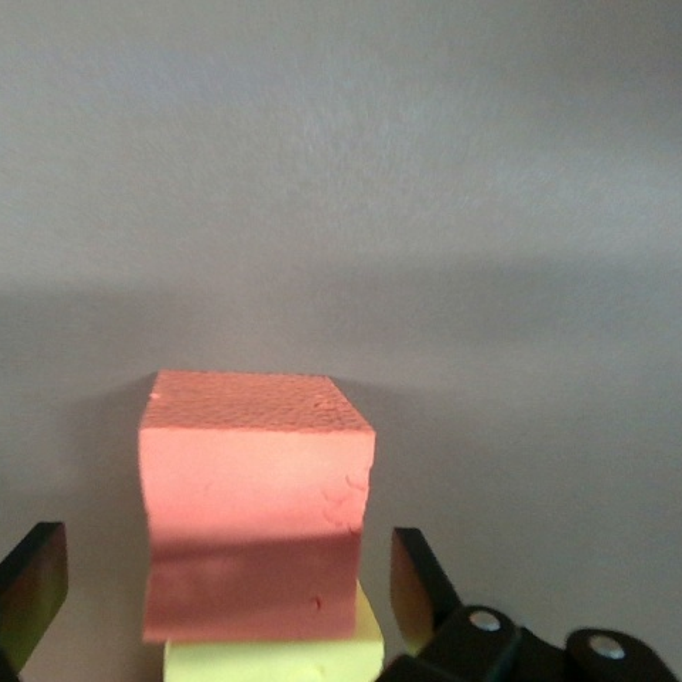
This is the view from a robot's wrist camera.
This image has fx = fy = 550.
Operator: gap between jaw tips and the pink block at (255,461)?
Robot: 1.8 inches.
